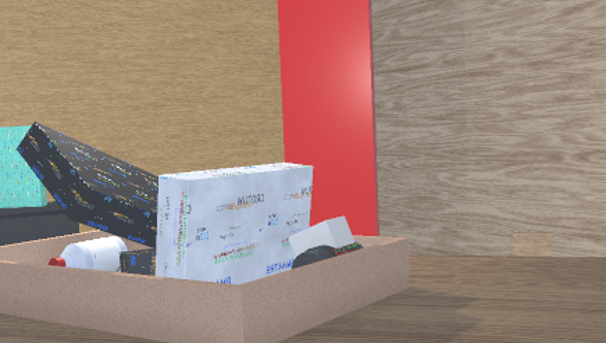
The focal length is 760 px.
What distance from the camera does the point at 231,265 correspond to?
105.4 centimetres

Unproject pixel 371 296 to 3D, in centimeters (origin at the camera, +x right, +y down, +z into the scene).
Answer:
(9.4, 17.3, 105.0)

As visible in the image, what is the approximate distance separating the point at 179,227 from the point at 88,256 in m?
0.37

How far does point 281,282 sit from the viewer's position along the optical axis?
2.868 feet

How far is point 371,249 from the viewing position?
1.05m

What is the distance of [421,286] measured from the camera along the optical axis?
1149 mm

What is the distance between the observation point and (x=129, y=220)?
1099 mm

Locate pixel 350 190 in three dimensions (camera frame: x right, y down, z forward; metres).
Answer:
(0.185, 0.077, 2.981)

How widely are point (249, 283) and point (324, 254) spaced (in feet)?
0.75

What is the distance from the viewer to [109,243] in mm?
1322

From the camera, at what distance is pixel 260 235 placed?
1.10m

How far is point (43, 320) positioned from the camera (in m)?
1.01

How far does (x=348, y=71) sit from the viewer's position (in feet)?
9.70

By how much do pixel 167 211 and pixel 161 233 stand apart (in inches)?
1.27

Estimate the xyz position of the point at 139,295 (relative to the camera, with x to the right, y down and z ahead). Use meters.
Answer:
(-0.197, 0.149, 0.902)
